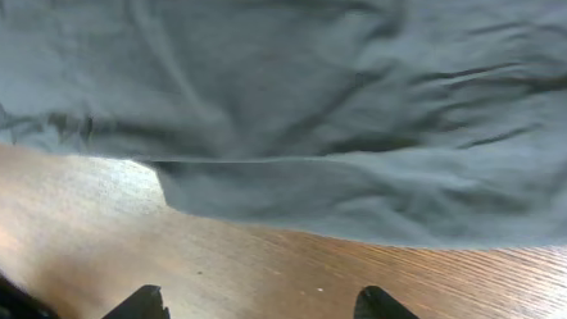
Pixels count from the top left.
**Question:** So how far is the surface at 429,255 from the surface at 559,95? I need it in centimeters. No need to be exact. Number only.
**Answer:** 10

**Question:** What's the 3D distance the surface at 516,150 to the surface at 553,290? I need it in centimeters. No need to be exact. Number only.
**Answer:** 8

**Question:** Which is the more distant of the surface at 516,150 and the surface at 340,159?
**Answer:** surface at 340,159

**Question:** Hey, which is nearer the camera, the surface at 90,297 or the surface at 553,290?
**Answer:** surface at 553,290

**Question:** How far is the surface at 117,113 from where the picture was taken? I need it in centimeters. No need to be exact. Number only.
**Answer:** 24

**Question:** From the camera's point of view, is the surface at 559,95 or the surface at 429,255 farther away?
**Answer:** surface at 429,255

